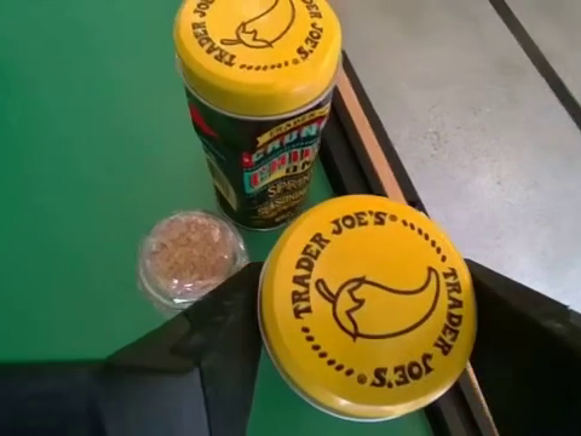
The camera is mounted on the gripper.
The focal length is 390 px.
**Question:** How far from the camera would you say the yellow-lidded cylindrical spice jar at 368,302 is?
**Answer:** 8.0 centimeters

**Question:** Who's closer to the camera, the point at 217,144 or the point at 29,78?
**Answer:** the point at 217,144

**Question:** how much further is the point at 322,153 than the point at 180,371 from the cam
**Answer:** 15.9 centimeters

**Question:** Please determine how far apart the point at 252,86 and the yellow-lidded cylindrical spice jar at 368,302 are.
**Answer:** 6.4 centimeters

